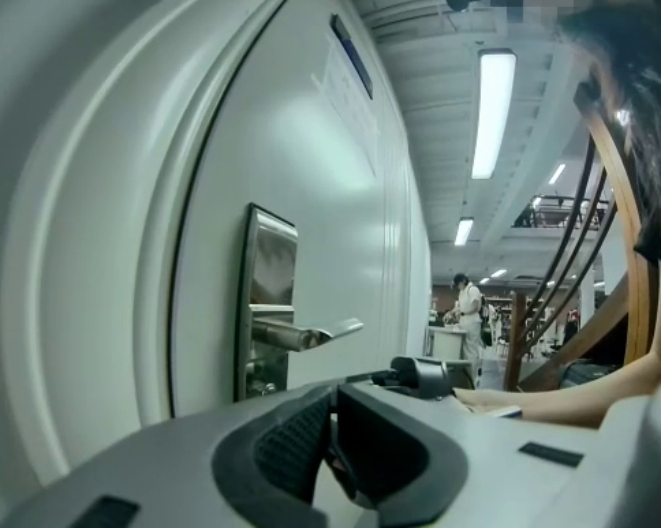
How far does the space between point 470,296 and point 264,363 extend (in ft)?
9.747

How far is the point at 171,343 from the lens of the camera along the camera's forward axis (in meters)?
0.127

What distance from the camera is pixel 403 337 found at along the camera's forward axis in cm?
90.9

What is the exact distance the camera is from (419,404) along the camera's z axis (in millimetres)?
74

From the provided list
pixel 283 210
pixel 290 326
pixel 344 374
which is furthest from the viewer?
pixel 344 374

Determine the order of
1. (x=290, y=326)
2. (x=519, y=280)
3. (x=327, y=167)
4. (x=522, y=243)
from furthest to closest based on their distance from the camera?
(x=519, y=280) → (x=522, y=243) → (x=327, y=167) → (x=290, y=326)

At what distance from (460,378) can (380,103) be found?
924 millimetres

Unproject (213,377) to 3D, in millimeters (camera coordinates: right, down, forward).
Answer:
(-106, 100, 154)

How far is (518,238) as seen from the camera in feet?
10.118

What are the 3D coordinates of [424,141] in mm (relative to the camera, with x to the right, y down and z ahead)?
(865, -1172, 1719)

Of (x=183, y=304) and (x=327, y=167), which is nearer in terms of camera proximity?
(x=183, y=304)

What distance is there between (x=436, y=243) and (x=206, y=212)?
3.973m

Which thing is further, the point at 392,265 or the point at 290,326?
the point at 392,265

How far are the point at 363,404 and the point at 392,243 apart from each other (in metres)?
0.718

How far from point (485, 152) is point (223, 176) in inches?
73.26

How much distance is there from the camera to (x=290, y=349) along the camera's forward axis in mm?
181

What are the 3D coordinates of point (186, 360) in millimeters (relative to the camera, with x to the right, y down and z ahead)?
(-117, 76, 135)

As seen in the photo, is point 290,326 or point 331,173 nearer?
point 290,326

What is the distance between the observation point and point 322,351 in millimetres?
320

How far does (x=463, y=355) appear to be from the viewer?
2.357 metres

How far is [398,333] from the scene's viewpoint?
0.848m

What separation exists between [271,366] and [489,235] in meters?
4.076

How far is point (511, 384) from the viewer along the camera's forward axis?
1.754 metres
